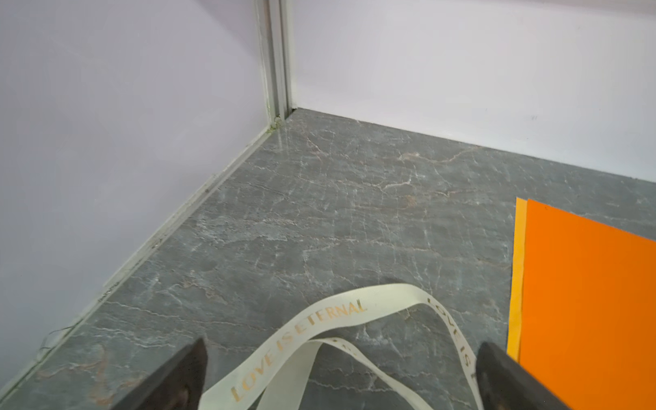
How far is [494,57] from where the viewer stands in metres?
0.366

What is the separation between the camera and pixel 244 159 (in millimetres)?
372

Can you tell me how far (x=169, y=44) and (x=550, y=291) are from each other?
0.430 meters

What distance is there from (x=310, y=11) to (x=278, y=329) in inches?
16.42

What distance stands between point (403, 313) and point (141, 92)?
30.9 centimetres

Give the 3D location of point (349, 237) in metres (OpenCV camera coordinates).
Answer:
(0.023, 0.031, 0.280)

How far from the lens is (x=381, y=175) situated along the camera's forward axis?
1.157 feet

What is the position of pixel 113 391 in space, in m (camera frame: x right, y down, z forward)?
(-0.141, 0.115, 0.183)

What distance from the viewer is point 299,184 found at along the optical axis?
1.106 feet

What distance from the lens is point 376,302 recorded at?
0.222 m

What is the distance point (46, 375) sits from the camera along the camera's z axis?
0.621ft

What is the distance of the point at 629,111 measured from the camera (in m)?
0.344

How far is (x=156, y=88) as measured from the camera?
0.283 m

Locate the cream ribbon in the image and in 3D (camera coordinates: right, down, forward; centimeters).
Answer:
(319, 328), at (-0.6, 8.3, 19.9)

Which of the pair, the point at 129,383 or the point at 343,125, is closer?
the point at 129,383

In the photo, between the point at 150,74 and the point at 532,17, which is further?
the point at 532,17

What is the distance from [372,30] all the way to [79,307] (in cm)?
46.8

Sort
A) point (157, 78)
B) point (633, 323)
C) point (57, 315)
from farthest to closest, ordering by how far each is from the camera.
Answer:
1. point (157, 78)
2. point (57, 315)
3. point (633, 323)
